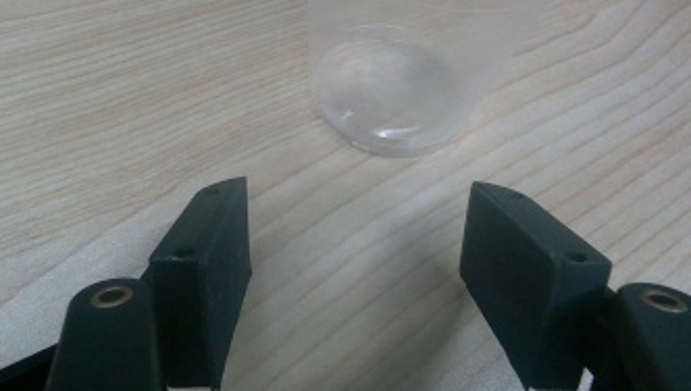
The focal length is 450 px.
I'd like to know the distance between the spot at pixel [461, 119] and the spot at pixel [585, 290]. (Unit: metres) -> 0.078
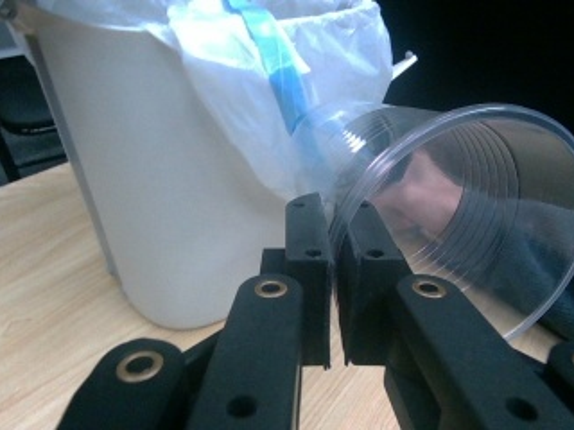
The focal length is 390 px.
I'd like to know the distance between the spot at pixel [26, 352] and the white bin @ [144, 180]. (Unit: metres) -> 0.192
